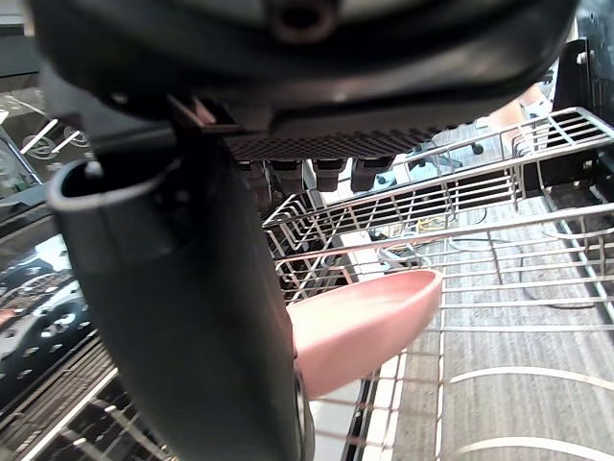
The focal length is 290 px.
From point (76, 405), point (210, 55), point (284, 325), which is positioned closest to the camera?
point (210, 55)

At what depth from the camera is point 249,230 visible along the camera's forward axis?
0.067m

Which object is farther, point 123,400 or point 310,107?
point 123,400

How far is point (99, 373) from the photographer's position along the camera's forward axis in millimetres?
202

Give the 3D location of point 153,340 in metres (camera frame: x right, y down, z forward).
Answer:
(-0.028, 0.019, 0.051)

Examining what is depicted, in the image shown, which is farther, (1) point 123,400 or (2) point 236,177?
(1) point 123,400

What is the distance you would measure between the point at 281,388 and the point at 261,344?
1.6 cm

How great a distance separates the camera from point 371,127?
7.0 centimetres

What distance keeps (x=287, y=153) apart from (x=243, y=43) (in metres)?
0.038

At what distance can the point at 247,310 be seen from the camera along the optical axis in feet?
0.198

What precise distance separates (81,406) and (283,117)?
0.756ft

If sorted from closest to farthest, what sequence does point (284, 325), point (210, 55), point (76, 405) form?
1. point (210, 55)
2. point (284, 325)
3. point (76, 405)

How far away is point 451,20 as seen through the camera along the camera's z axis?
0.144 feet

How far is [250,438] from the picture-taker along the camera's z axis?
0.216 feet

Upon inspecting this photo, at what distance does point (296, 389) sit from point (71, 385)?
20.0 centimetres

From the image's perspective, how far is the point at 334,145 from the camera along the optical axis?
0.271 ft

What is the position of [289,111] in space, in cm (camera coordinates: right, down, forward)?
(-0.5, -2.5, 6.1)

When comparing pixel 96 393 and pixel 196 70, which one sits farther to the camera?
pixel 96 393

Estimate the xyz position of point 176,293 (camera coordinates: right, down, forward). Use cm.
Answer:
(-2.3, 1.0, 5.0)

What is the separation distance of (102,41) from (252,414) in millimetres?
74

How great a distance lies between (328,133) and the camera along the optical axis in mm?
73

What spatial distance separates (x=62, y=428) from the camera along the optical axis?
0.173 metres
